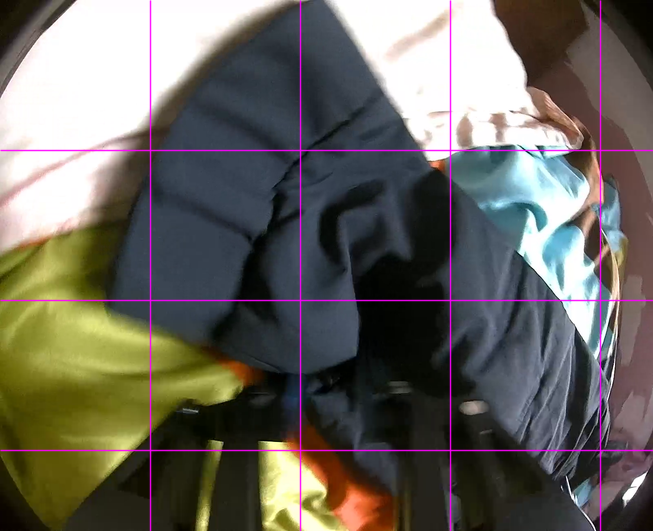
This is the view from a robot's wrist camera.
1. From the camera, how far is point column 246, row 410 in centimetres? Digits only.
7.0
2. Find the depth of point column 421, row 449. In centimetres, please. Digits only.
5.2
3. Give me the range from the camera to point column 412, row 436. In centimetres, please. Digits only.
5.7
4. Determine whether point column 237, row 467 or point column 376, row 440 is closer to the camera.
point column 237, row 467
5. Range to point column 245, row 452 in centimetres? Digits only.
5.2
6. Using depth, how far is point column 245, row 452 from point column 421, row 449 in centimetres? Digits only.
4.7
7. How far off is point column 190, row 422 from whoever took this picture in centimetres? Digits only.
6.2
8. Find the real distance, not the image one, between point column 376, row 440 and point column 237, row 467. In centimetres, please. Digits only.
4.4
